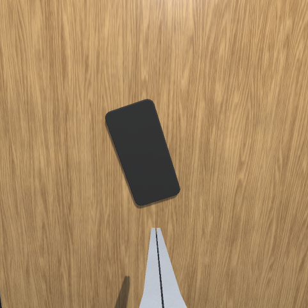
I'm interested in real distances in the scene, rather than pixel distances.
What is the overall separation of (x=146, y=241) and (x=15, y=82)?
30.7cm

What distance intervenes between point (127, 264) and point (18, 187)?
0.705 ft

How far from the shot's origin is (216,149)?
288 mm

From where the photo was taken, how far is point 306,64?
0.902 ft

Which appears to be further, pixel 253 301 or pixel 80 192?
pixel 253 301

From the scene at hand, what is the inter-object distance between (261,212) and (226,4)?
1.007 ft

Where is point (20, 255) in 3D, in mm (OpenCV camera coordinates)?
(-220, 167, 298)

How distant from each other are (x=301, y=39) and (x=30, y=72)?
37.2 centimetres

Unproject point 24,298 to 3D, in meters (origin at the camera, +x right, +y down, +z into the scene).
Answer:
(-0.225, 0.252, 0.314)

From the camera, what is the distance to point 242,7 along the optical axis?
254 millimetres

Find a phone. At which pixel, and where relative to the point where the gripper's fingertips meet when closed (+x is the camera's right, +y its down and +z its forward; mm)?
(143,151), offset (-17, -75, 105)

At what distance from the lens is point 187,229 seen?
311 millimetres

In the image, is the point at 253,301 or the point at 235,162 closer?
the point at 235,162

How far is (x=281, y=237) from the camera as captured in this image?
1.070 ft

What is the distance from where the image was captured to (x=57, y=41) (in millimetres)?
243

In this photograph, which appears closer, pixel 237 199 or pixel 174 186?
pixel 174 186

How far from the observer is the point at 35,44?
0.242 meters

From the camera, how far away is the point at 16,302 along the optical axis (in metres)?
0.314
